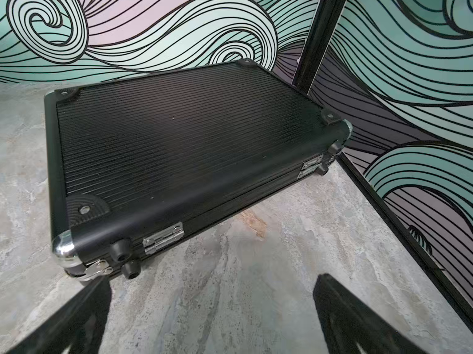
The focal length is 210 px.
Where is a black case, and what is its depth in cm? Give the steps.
Position in the image: (171, 149)
Endpoints: (49, 191), (344, 143)
Span in the image = √((344 - 49)² + (191 - 143)²) = 299 px
Actual span ≈ 27.8 cm
Distance from the camera = focal length × actual span / span in the image = 210 × 27.8 / 299 = 19.5 cm
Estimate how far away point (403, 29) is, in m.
0.26
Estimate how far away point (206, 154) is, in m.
0.19
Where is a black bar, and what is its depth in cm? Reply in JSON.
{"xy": [306, 72], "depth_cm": 42.5}
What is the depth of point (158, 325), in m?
0.15
